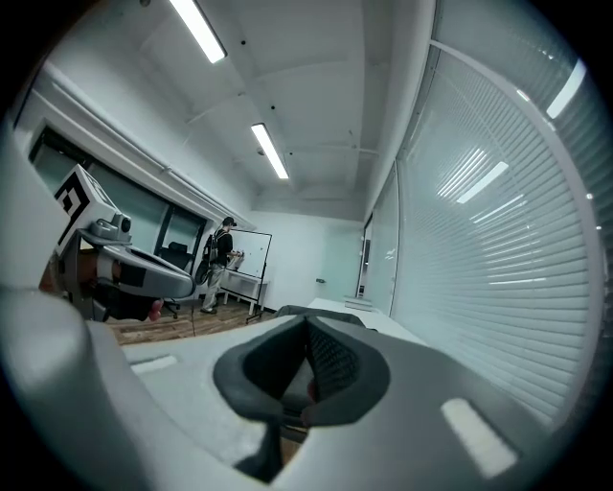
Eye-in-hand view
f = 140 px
lens-to-point 233,298 distance: 3.46m
point 309,134 observed depth: 2.31m
point 322,135 camera distance: 2.29m
point 202,234 camera range: 2.99m
range to point 417,201: 0.82m
distance between point 353,273 and point 233,298: 3.12m
